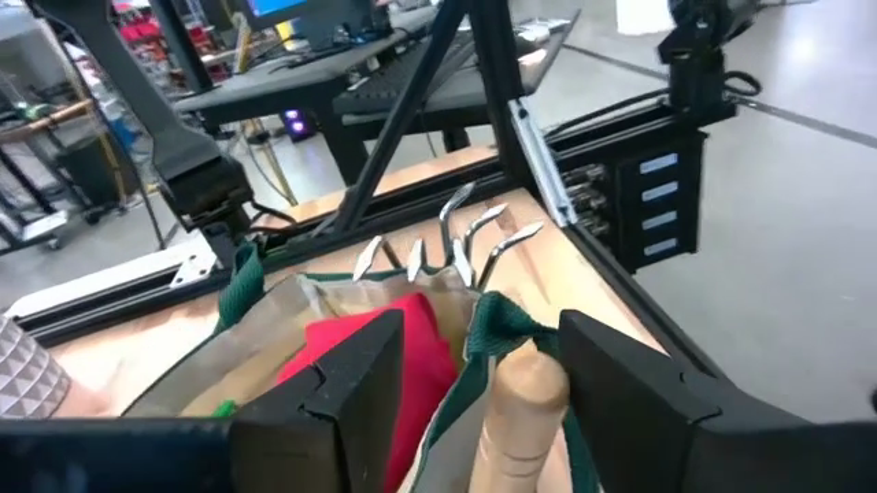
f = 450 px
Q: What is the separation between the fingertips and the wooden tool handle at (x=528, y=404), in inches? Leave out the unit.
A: 0.9
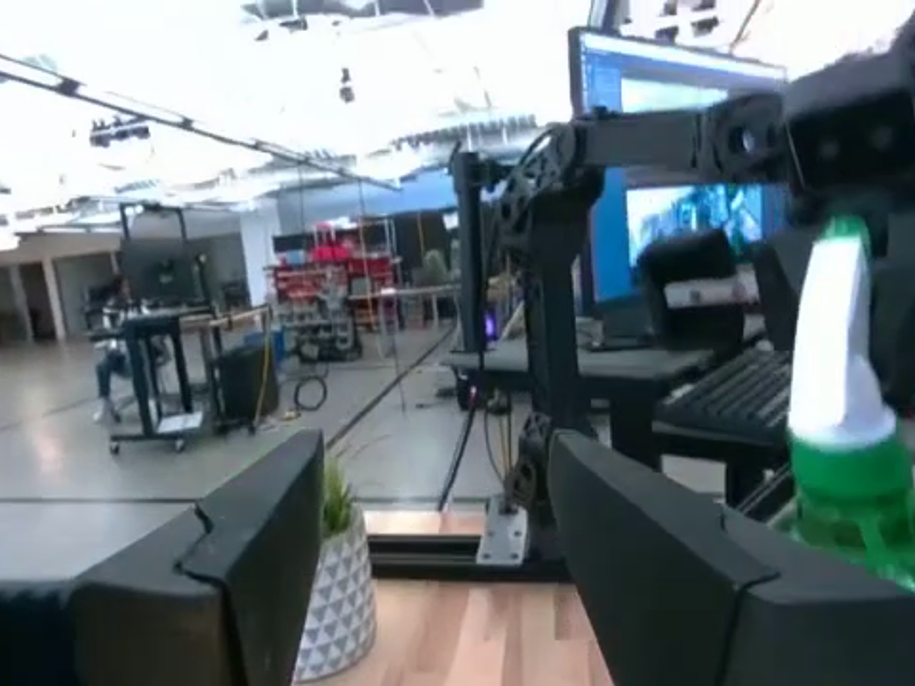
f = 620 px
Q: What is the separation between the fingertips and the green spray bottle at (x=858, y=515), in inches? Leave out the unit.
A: 6.2
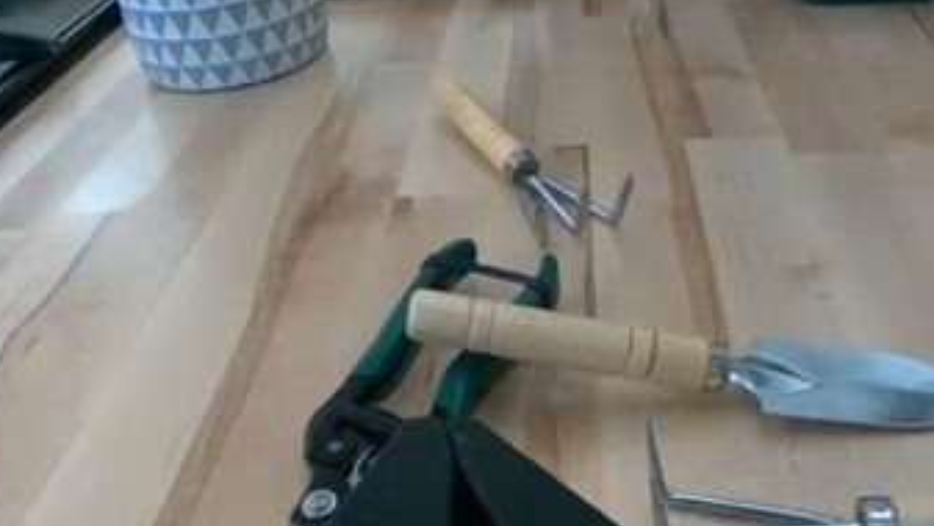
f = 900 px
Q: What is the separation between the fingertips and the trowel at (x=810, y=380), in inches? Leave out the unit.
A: 8.0
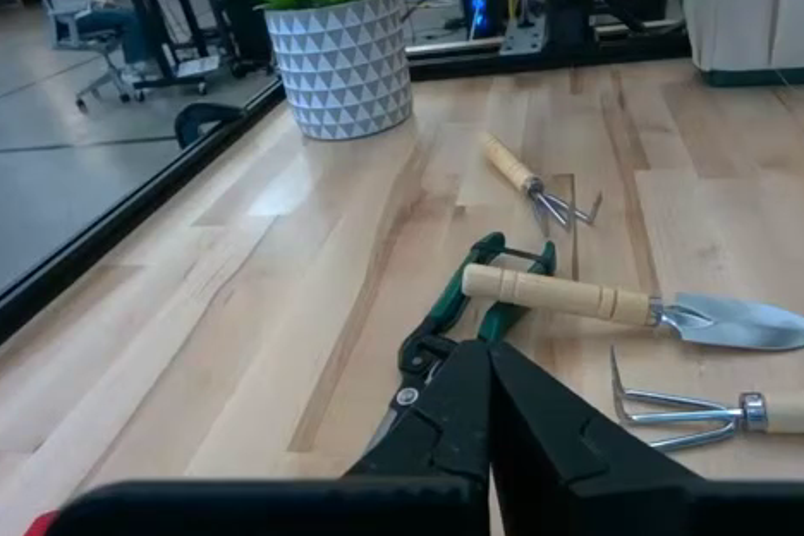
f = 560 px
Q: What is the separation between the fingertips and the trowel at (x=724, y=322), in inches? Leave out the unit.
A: 8.1
